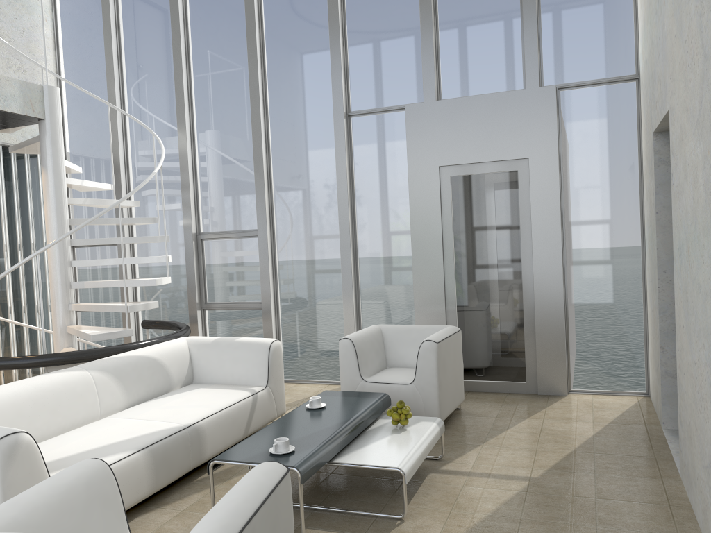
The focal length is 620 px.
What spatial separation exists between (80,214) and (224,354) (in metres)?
3.58

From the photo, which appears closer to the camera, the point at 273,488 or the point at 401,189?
the point at 273,488

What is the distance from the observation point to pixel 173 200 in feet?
22.5

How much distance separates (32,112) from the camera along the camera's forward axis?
5.47 metres

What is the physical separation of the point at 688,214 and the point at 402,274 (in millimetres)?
3265

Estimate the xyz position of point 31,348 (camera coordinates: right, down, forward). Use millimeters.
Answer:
(-3697, 931, 7028)

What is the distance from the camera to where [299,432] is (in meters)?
3.45

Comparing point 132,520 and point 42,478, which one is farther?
point 132,520

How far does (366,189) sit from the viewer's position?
19.9ft

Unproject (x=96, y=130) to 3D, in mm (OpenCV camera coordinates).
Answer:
(-3033, -1587, 7201)

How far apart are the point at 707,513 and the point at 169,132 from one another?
6.07m

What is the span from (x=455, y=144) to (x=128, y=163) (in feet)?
12.5

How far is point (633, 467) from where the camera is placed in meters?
3.71

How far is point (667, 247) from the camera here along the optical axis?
14.2 ft

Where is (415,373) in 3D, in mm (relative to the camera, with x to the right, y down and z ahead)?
(445, 795, 4562)

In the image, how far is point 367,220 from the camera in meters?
6.08

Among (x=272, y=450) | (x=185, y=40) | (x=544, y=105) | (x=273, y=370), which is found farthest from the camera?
(x=185, y=40)

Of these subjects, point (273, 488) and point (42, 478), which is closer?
point (273, 488)

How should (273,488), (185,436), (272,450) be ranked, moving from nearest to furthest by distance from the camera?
1. (273,488)
2. (272,450)
3. (185,436)

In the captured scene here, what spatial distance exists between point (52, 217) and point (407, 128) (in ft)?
11.1

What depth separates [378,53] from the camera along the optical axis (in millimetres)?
5952

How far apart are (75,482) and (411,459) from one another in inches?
70.3

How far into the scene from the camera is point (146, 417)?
3946 millimetres
